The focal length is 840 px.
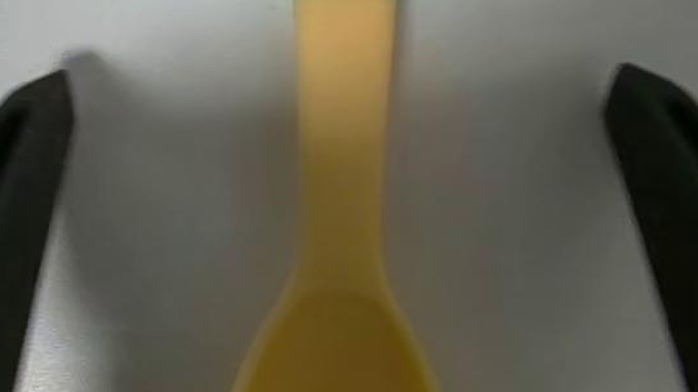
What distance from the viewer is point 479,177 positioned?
12.9 centimetres

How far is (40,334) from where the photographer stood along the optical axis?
12.0 cm

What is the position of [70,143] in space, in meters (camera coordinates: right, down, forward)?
(-0.039, -0.007, 0.114)

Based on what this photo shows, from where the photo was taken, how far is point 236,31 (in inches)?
4.80

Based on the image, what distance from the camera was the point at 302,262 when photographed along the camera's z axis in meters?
0.116

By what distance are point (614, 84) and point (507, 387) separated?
0.048 metres

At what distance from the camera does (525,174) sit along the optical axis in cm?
13.0

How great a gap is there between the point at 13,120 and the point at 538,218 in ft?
0.253

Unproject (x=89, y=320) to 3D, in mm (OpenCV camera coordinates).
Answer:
(-38, 18, 121)

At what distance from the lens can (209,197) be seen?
0.123m

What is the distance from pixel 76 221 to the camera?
120 mm

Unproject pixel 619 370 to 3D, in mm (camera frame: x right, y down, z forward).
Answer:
(41, 26, 135)

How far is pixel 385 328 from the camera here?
0.117 m

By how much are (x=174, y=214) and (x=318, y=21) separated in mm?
35

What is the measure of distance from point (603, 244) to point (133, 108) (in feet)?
0.241

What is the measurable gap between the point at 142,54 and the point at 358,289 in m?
0.046

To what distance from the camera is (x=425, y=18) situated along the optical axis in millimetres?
126

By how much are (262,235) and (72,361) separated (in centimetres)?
3.3
